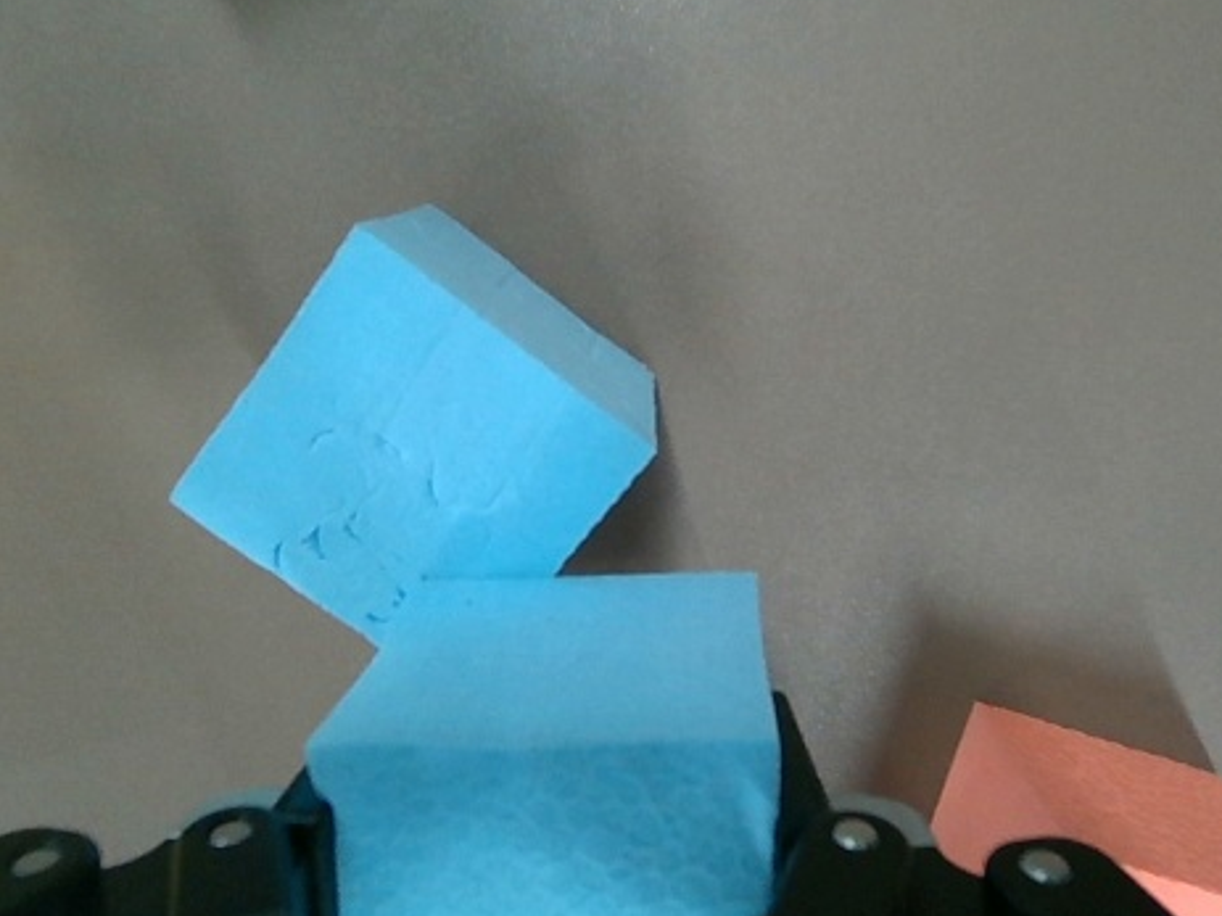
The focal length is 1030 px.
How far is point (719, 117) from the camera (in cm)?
22.3
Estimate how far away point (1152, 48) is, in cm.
21.7
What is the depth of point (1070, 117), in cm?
22.0
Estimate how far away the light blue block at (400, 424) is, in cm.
17.1
